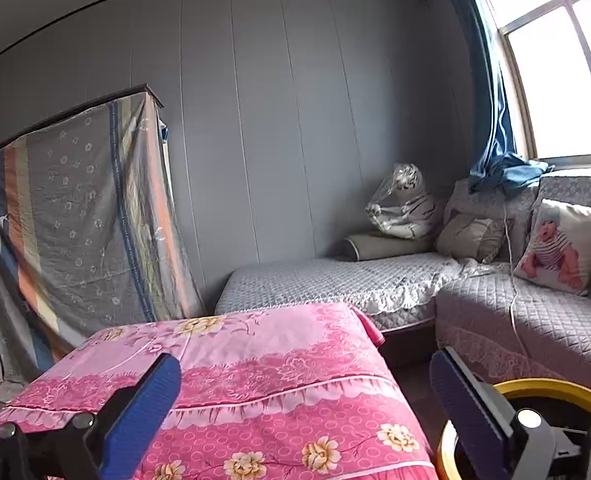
(1) Report the depth value at the point at 436,256. Measure in metres. Round it. Return JSON.
Solution: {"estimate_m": 1.7}
(2) Length of the straight line joining the point at 190,410 and the point at 436,256, in metres? Round it. Return JSON.
Solution: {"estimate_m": 1.6}
(3) Could you estimate how far the point at 217,202 is from the camera, in metres? Round it. Return JSON.
Solution: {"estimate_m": 2.0}
(4) How far from the camera would you say the point at 350,374 is, in metres? Round it. Return JSON.
Solution: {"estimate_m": 0.4}
(5) What is the distance between the point at 511,41 and the point at 217,202, measured point to point, in metres? Round it. Return JSON.
Solution: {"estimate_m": 2.5}
(6) Report the depth value at the point at 190,410. Measure in metres. Round it. Return JSON.
Solution: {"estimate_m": 0.4}
(7) So how far away from us is the point at 75,309 in this picture, in metres? Round it. Return JSON.
Solution: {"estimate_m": 1.4}
